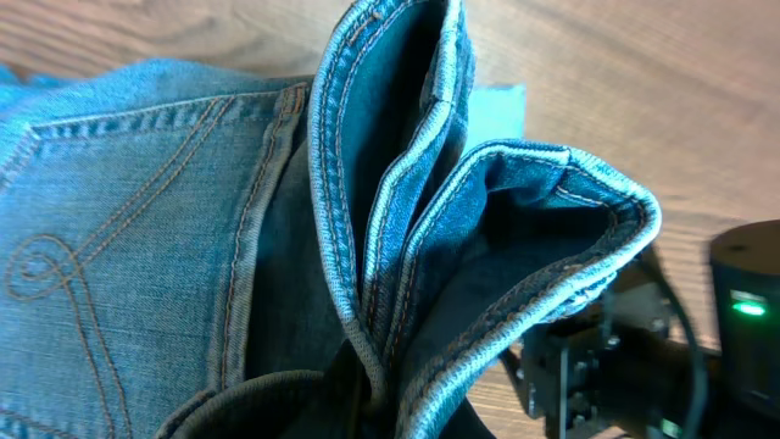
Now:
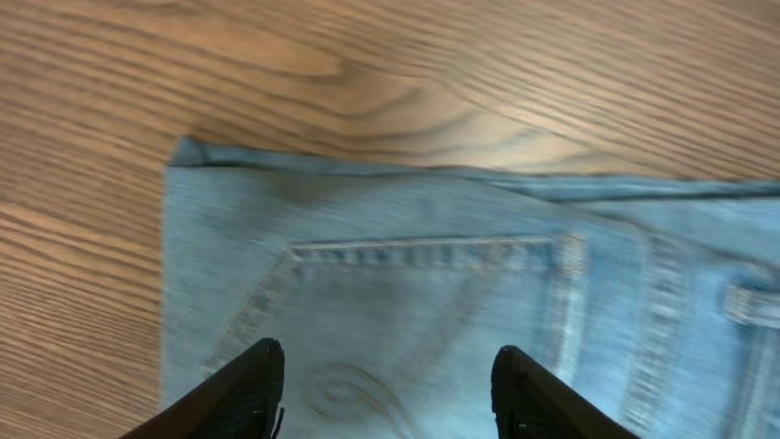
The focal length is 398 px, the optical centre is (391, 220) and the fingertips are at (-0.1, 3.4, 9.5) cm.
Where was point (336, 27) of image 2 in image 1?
out of view
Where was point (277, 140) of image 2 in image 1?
[88, 59]
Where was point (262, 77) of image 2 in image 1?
[66, 1]
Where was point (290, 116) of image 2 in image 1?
[99, 38]
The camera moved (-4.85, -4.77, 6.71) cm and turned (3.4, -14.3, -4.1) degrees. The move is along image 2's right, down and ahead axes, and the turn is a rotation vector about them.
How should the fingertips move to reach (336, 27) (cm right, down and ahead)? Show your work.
In image 1: out of view, so can't triangulate
Depth by eye ≈ 18.9 cm
Right of the camera = (x - centre x) · depth / focal length = (336 - 391) · 18.9 / 398 = -2.6 cm
Down from the camera = (y - centre y) · depth / focal length = (27 - 220) · 18.9 / 398 = -9.2 cm
From the fingertips = (right, down, depth) - fingertips = (-2.6, -9.2, 18.9) - (-0.1, 3.4, 9.5) = (-2.5, -12.6, 9.4) cm
Between the fingers? no
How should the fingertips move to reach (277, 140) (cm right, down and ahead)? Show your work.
In image 1: (88, 59)
Lens distortion: small
With the camera's turn undone = (88, 59) rotated by (-3.4, 14.3, 4.1) degrees = (236, 90)
Parallax in y = 90 - 140 = -50 px
Pixels from centre = 90 - 220 = -130 px
Depth = (focal length · move down - pixels from centre · move ahead) / parallax = (398 · (-4.77) - (-130) · 6.71) / (-50) = (-1898.46 - (-872.3)) / (-50) = -1026.16 / (-50) = 20.5 cm
Right of the camera = (x - centre x) · depth / focal length = (277 - 391) · 20.5 / 398 = -5.9 cm
Down from the camera = (y - centre y) · depth / focal length = (140 - 220) · 20.5 / 398 = -4.1 cm
From the fingertips = (right, down, depth) - fingertips = (-5.9, -4.1, 20.5) - (-0.1, 3.4, 9.5) = (-5.8, -7.5, 11.0) cm
Between the fingers? no
